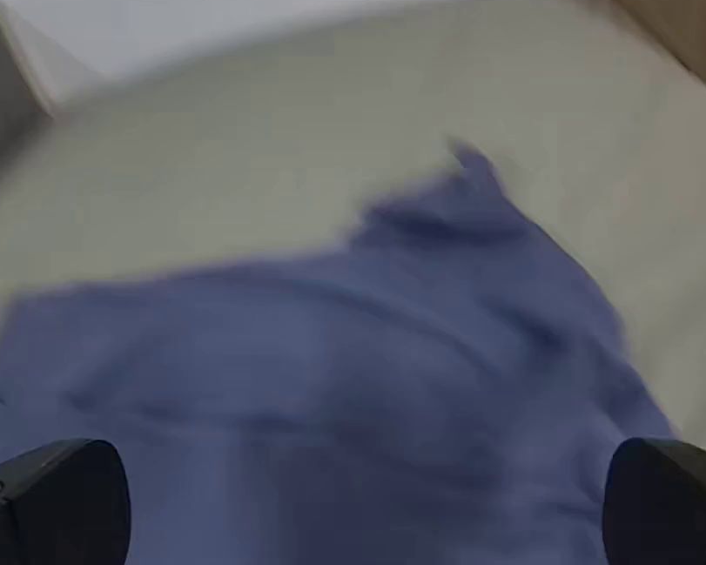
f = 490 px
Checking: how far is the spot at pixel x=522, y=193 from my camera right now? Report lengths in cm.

45.7

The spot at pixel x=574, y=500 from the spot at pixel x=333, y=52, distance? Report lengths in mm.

868

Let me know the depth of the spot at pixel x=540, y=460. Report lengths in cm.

25.9

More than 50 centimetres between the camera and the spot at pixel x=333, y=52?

yes

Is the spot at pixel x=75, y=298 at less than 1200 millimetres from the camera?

yes

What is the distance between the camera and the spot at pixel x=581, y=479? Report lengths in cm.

25.7

